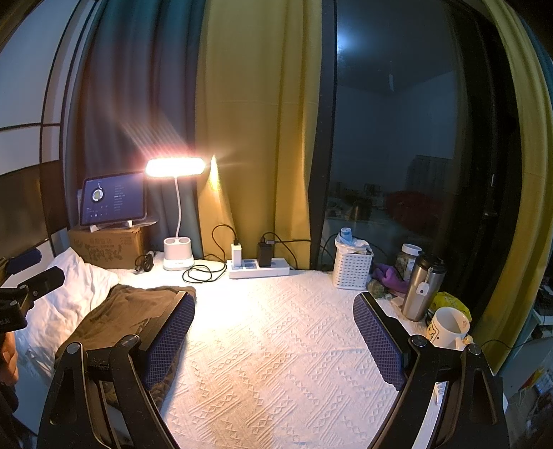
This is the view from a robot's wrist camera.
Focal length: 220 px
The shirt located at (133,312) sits 39.4cm from the camera.
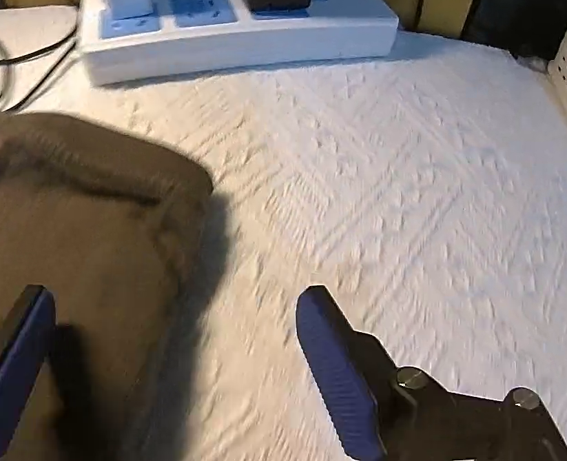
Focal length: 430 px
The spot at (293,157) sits 19.6cm from the camera.
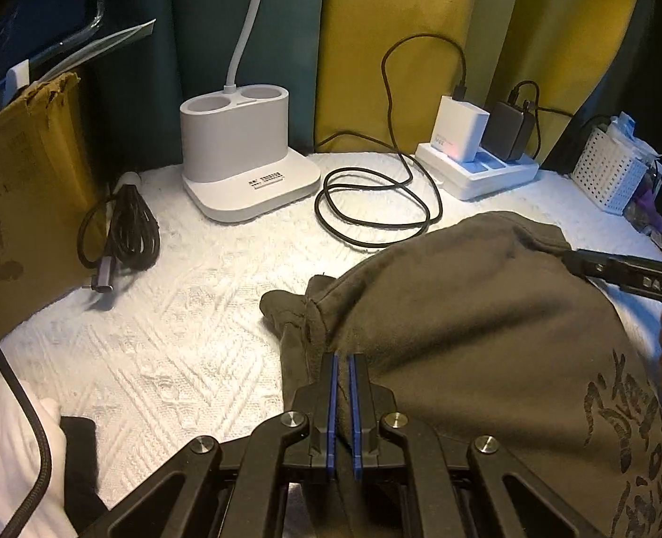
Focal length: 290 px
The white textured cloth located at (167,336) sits 13.1cm from the camera.
